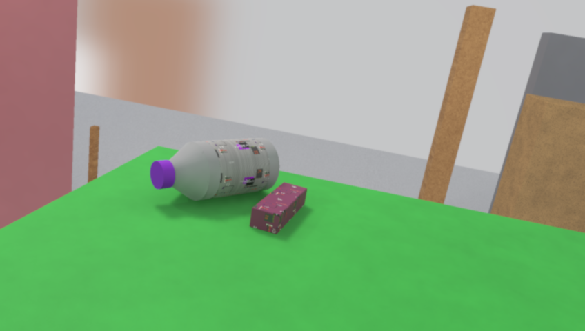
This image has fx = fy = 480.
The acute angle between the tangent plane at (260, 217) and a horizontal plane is 90 deg.
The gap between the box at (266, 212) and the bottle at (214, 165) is 8 millimeters.
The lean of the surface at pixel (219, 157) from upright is 44 deg.
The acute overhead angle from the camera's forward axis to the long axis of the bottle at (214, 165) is 45 deg.
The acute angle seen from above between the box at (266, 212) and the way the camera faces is 15 deg.
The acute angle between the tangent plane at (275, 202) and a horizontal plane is 0 deg.
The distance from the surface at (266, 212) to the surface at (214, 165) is 79 millimeters.
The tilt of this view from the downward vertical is 73 deg.
